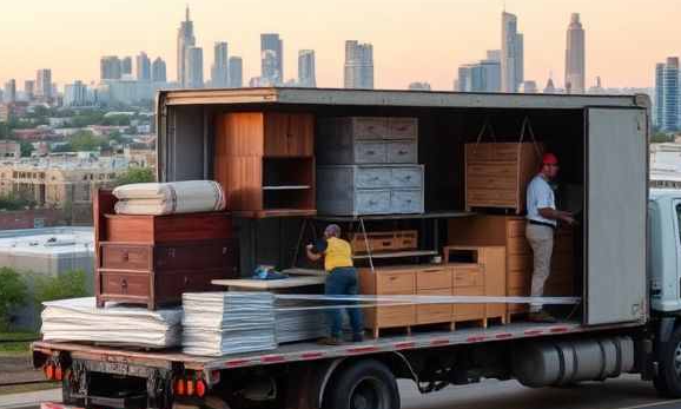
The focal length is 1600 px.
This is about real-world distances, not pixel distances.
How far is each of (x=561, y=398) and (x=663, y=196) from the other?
2623 millimetres

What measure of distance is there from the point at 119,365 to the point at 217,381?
3.73 feet

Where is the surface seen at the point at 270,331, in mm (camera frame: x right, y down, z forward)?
(-633, 1149, 14426)

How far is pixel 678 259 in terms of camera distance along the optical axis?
1834 centimetres

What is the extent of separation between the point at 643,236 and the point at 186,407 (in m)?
6.01

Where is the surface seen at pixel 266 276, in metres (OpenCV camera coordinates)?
(-0.70, 0.68, 15.23)

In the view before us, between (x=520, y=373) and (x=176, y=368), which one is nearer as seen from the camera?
(x=176, y=368)

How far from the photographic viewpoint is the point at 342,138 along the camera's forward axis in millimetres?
16398

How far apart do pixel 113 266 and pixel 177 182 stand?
1.08 metres

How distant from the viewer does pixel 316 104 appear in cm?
1486

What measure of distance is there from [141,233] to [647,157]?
6131mm

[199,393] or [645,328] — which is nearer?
[199,393]

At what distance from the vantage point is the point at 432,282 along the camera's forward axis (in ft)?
53.0

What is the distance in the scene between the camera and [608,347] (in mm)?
17711

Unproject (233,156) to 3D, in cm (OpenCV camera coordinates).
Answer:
(-105, -48, 1574)

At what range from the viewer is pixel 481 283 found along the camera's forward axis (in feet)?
54.9

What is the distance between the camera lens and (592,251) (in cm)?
1719

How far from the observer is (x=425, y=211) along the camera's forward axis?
1857 cm

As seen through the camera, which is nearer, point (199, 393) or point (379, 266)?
point (199, 393)

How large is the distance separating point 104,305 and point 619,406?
6198 millimetres

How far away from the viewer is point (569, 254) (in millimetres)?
18036
